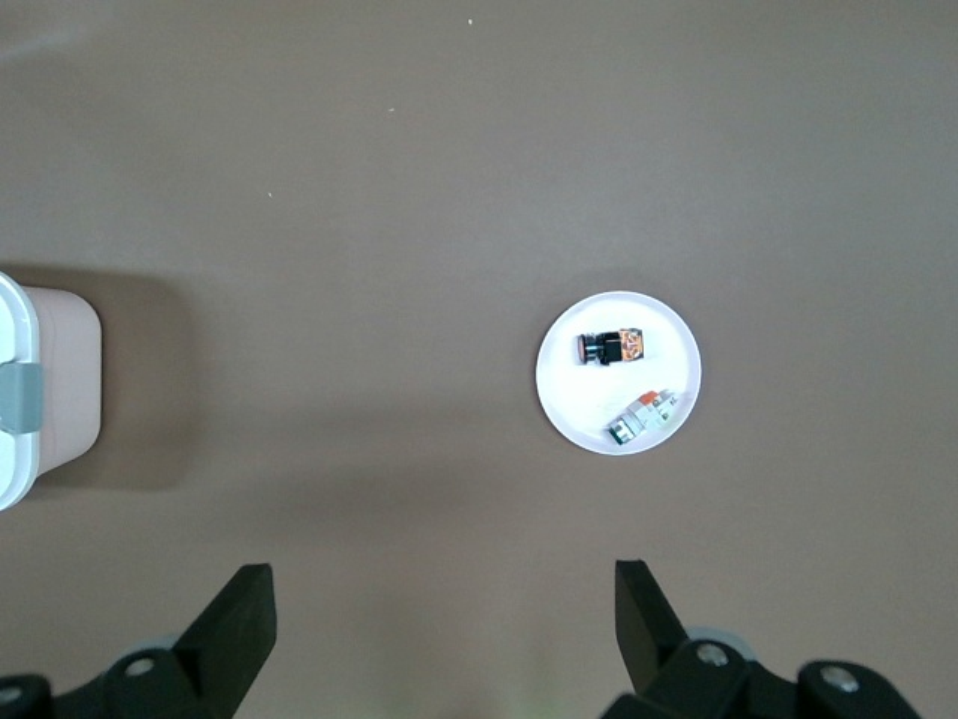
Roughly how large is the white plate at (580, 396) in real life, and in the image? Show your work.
Physical span ≈ 18.6 cm
Edge pixels: (536, 373), (701, 373)
Span in the image = 701 - 536 = 165 px
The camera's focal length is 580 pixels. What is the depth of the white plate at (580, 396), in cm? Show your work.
Depth = focal length * physical span / span in the image = 580 * 18.6 / 165 = 65.4 cm
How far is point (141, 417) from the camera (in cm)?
68.0
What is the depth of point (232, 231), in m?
0.66
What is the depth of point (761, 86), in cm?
63.4
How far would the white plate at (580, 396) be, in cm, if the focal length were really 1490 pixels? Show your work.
Depth = focal length * physical span / span in the image = 1490 * 18.6 / 165 = 168.0 cm
